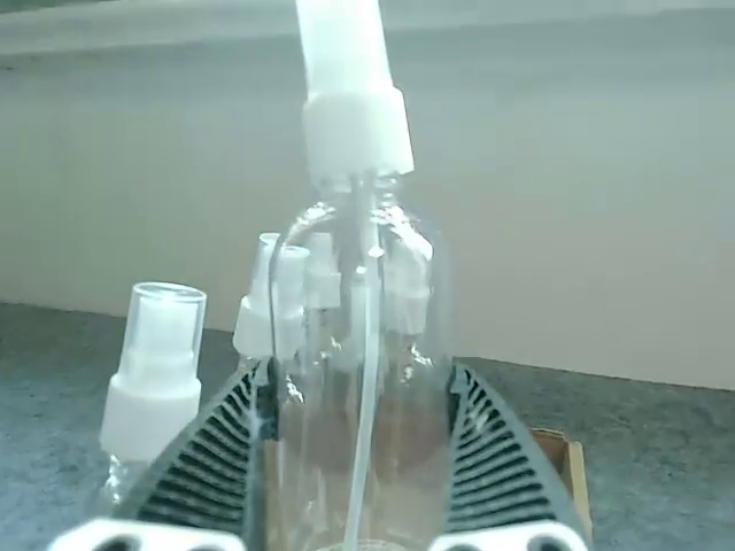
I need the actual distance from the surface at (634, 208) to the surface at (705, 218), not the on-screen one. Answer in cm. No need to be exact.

About 4cm, straight-line.

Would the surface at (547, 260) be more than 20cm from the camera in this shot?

yes

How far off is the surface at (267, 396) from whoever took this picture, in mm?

Around 112mm.

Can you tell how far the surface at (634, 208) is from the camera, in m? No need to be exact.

I'd say 0.35m.

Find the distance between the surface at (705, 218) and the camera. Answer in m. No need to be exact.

Somewhere near 0.33m.

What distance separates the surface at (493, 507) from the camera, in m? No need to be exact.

Around 0.08m.

